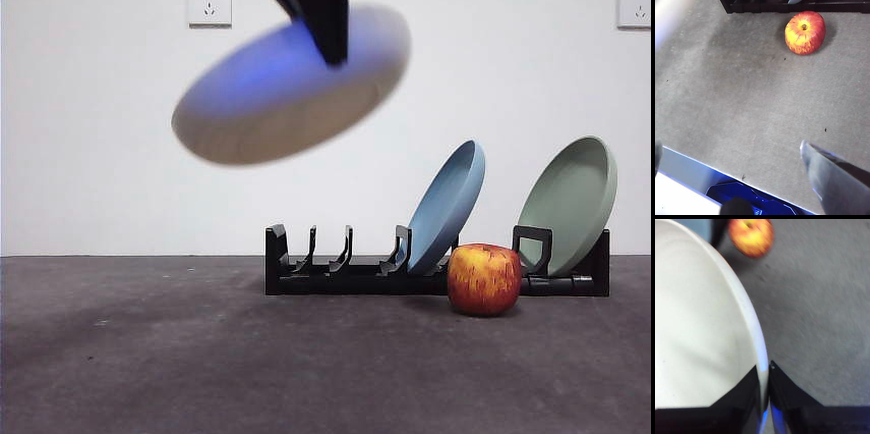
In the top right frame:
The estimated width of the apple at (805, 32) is 7cm.
